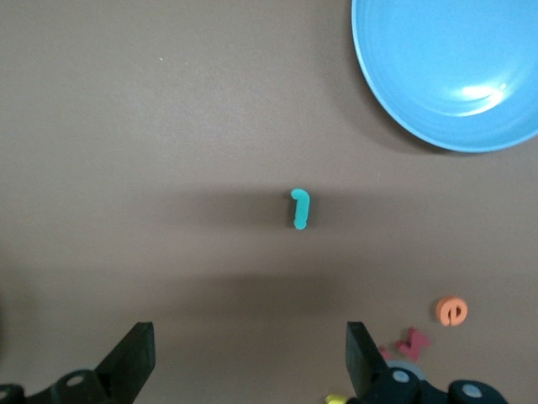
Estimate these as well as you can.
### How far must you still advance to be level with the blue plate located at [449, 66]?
Approximately 0.113 m.

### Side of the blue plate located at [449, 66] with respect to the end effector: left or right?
Right, as far as I can tell.

